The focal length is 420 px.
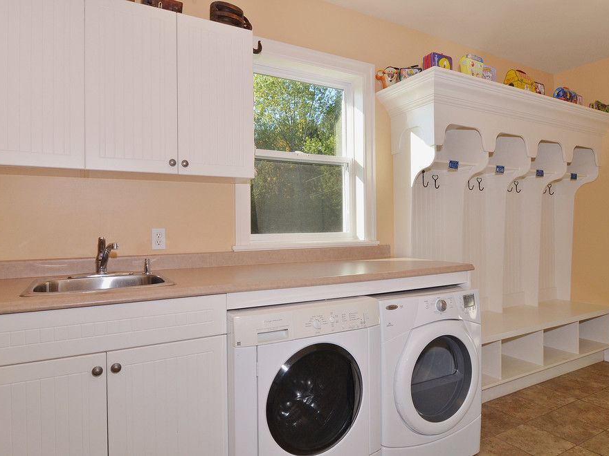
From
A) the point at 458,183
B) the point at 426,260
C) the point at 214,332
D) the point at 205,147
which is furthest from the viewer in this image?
the point at 458,183

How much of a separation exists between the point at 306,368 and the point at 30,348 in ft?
3.07

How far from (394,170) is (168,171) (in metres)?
1.59

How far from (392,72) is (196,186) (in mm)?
1483

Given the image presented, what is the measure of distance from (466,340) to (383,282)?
21.2 inches

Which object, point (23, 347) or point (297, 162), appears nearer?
point (23, 347)

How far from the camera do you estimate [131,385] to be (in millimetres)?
1440

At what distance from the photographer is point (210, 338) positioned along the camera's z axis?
1562mm

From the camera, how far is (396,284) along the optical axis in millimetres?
1983

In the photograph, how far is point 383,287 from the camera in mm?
1943

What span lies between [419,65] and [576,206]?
1.97 metres

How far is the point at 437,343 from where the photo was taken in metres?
2.04

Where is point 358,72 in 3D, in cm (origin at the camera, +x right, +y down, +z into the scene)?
(35, -101, 273)

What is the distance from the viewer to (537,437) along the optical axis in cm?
228

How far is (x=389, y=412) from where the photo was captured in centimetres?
184

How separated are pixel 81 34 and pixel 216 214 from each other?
1.01m

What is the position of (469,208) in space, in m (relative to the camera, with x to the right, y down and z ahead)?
(1.29, -0.15, 3.28)

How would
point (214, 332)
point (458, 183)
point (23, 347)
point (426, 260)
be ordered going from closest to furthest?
1. point (23, 347)
2. point (214, 332)
3. point (426, 260)
4. point (458, 183)

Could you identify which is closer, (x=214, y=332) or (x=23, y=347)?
(x=23, y=347)

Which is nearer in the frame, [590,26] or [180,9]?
[180,9]

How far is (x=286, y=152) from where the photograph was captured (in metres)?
2.61

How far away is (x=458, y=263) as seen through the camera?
2.22 metres

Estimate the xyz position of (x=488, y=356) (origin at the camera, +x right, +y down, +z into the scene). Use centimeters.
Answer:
(122, 86, 278)
